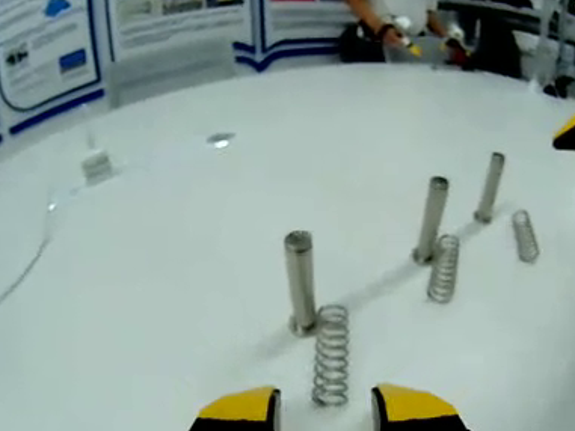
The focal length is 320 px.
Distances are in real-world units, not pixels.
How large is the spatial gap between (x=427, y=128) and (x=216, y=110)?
0.379 meters

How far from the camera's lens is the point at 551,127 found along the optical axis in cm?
49.0

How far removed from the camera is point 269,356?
0.482 feet

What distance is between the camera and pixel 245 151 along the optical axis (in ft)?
1.242

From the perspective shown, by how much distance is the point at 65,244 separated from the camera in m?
0.247

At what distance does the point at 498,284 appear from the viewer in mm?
168

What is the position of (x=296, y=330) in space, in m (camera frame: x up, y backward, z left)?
(-0.059, -0.156, -0.004)

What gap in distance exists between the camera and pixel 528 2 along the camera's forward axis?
1.355m

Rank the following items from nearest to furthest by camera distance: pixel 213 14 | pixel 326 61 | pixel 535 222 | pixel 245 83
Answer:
1. pixel 535 222
2. pixel 245 83
3. pixel 213 14
4. pixel 326 61

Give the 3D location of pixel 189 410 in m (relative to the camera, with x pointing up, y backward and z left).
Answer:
(-0.088, -0.123, 0.048)

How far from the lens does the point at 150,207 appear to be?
0.286 m

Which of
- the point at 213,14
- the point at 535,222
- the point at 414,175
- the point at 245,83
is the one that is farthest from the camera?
the point at 213,14

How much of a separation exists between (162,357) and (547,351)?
210mm

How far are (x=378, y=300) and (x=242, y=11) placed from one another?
226.4 cm

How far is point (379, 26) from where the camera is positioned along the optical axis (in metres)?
1.191

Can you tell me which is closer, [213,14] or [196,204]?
[196,204]

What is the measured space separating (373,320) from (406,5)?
1550 millimetres

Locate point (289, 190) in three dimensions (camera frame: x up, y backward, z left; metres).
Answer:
(0.022, -0.287, -0.001)

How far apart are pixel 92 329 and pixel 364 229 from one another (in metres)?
0.200

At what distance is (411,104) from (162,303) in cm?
55.5

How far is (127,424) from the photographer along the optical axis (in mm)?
115
